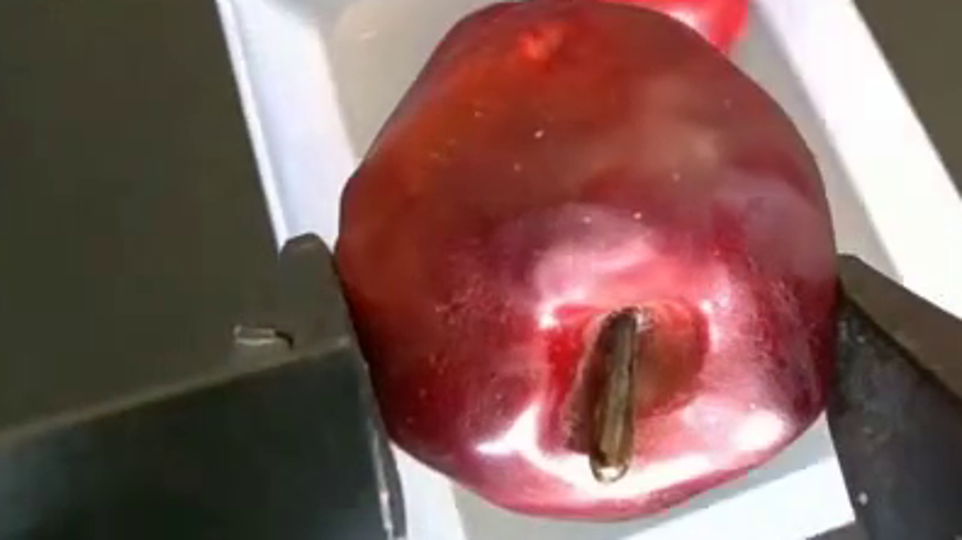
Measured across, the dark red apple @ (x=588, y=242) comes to 5.8 centimeters.
